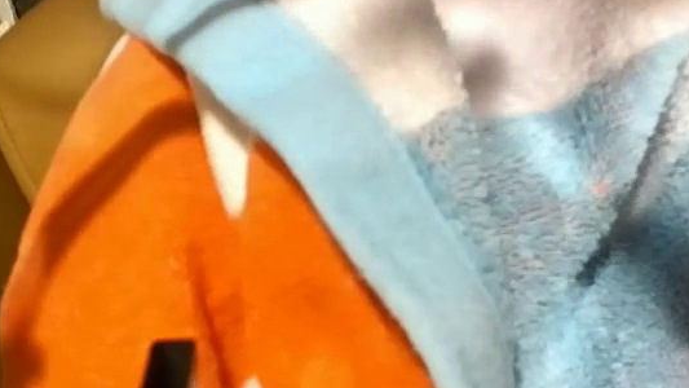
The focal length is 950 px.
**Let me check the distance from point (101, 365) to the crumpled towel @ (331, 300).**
Approximately 62 millimetres.

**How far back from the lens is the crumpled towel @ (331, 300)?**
About 208 millimetres.

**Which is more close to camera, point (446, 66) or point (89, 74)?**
Pretty sure it's point (446, 66).

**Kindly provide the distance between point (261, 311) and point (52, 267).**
They're about 58 millimetres apart.

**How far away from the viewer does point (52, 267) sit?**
That's 238 millimetres.

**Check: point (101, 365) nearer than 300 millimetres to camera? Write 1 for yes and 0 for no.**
1

